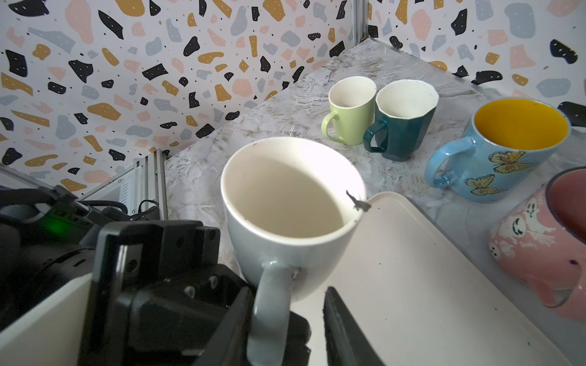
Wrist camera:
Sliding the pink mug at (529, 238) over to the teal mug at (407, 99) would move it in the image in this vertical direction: up.
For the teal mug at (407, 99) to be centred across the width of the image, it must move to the left.
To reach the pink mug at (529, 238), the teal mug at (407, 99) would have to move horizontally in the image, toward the right.
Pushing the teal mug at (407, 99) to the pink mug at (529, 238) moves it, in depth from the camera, closer
